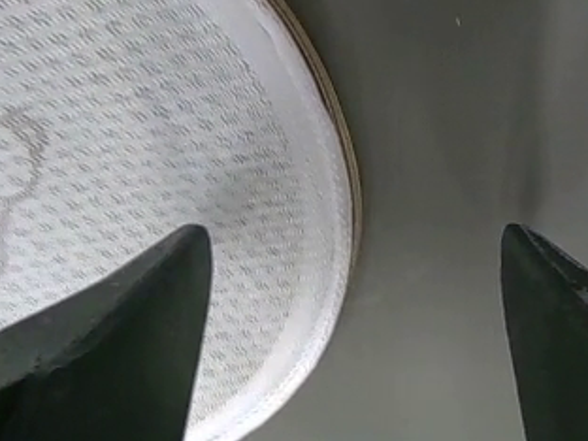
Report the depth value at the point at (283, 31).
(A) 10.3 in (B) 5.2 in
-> B
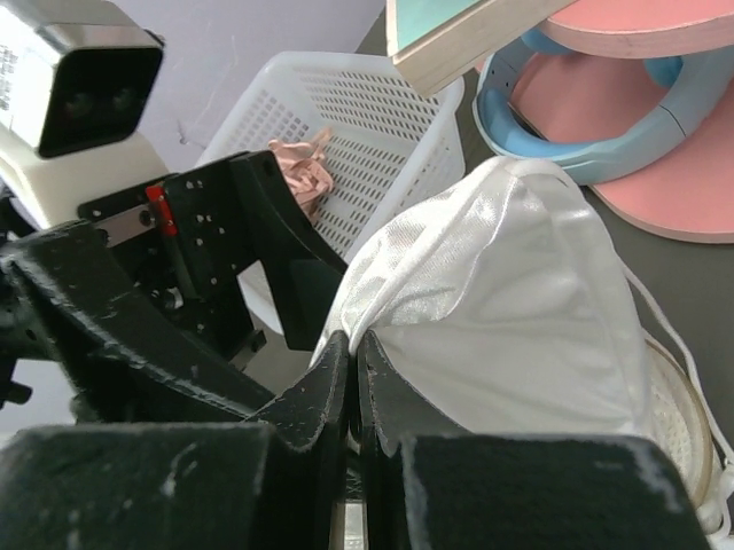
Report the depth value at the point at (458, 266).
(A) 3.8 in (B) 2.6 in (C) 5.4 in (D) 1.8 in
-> C
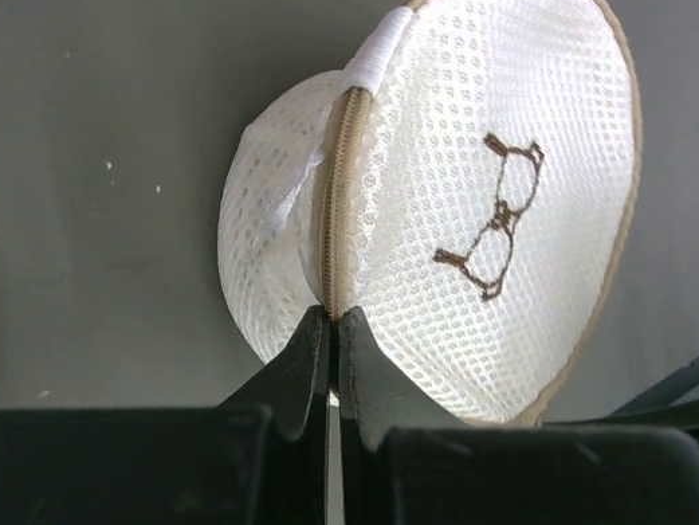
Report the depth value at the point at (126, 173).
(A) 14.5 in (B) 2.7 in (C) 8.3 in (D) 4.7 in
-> C
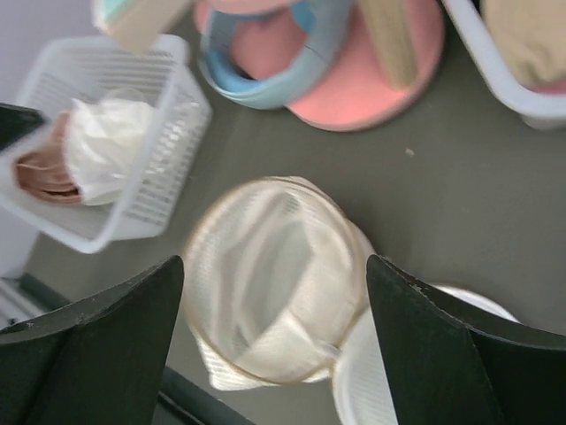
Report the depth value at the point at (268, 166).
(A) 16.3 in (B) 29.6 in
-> A
